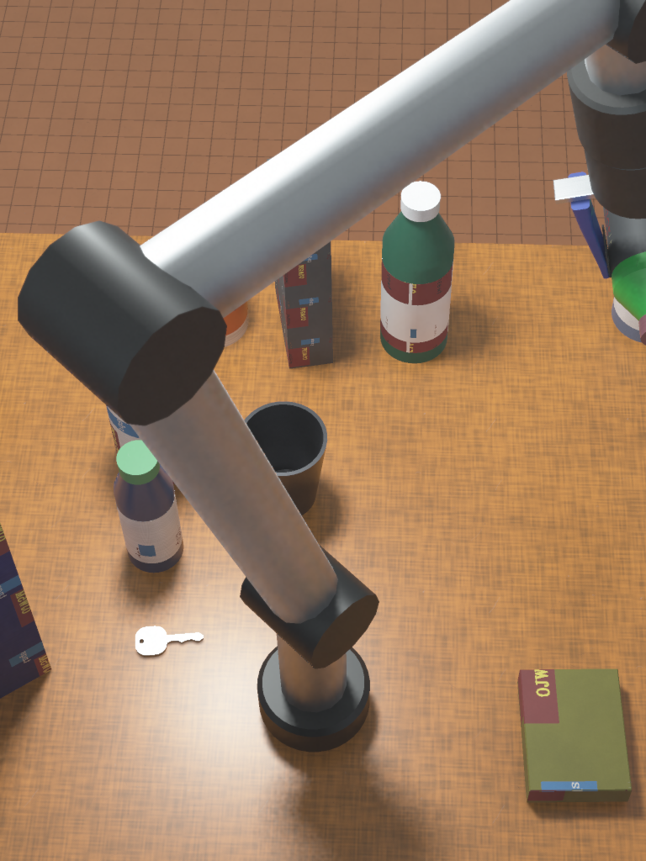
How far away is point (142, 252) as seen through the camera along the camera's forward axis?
2.315ft

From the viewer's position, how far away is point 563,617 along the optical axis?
1238mm

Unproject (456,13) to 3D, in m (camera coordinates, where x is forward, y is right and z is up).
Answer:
(2.497, 0.204, 0.640)

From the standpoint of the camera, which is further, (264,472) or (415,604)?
(415,604)

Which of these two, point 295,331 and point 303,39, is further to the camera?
point 303,39

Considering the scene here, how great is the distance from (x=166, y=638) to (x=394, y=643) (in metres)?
0.172

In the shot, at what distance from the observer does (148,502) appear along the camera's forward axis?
1186mm

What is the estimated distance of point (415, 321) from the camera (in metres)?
1.326

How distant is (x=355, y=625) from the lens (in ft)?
3.481

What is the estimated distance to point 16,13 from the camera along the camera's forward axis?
8.244 feet

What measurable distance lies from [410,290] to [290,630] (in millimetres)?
358

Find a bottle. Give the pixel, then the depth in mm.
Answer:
(416, 277), 1280 mm

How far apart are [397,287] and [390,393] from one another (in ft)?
0.332

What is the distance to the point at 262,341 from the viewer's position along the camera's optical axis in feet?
4.559

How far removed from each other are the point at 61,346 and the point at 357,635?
44.0cm

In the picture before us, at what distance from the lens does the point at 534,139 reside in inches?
92.35

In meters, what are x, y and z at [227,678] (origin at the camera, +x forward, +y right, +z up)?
(1.214, -0.071, -0.185)

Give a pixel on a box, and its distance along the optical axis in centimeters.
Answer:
(573, 736), 116.0 centimeters

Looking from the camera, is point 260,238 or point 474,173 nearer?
point 260,238
